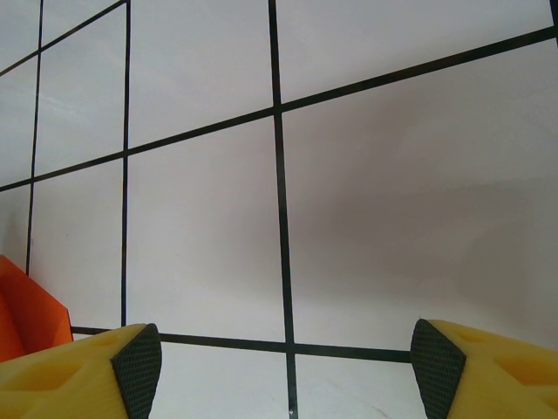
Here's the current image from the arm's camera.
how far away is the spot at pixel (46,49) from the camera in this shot 25.3 cm.
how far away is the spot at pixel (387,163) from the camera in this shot 12.7 cm.
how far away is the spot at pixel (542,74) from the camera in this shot 10.7 cm.
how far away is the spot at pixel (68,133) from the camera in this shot 22.8 cm.
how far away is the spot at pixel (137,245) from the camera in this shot 18.5 cm.
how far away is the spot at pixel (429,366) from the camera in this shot 8.4 cm.
